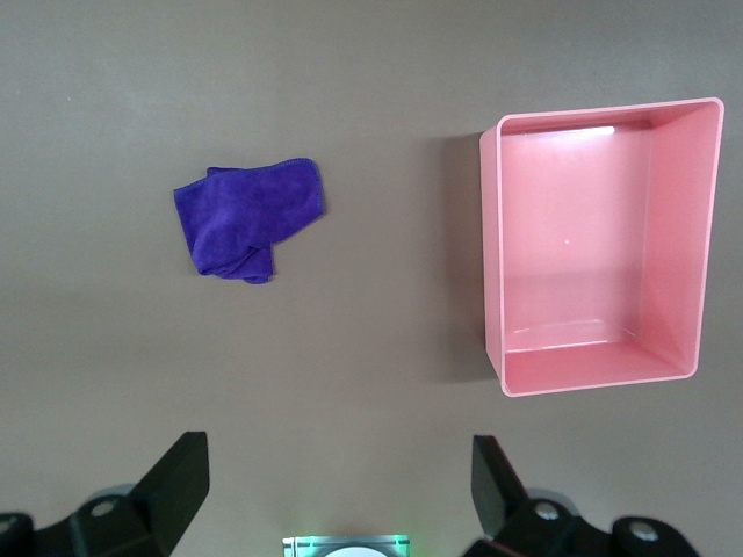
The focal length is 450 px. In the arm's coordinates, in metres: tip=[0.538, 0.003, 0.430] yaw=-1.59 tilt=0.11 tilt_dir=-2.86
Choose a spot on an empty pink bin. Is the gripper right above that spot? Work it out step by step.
Empty pink bin: at (493, 254)
Going straight down, the gripper lands at: (352, 253)
Offset right in the picture ≈ 0.167 m
Offset up in the picture ≈ 0.006 m
Picture right, in the arm's axes = (cos(yaw), sin(yaw)) = (cos(-1.59), sin(-1.59)) = (-0.019, -1.000)
Picture up, in the arm's axes = (-sin(yaw), cos(yaw)) = (1.000, -0.019)
Move = offset right × picture right + offset up × picture up = 0.167 × (-0.019, -1.000) + 0.006 × (1.000, -0.019) = (0.003, -0.167) m
New position = tip + move = (0.538, 0.003) + (0.003, -0.167) = (0.541, -0.164) m
Distance to move = √(0.003² + (-0.167)²) = 0.167 m
Lined up (within 0.02 m)? 0.167 ≥ 0.02, so no
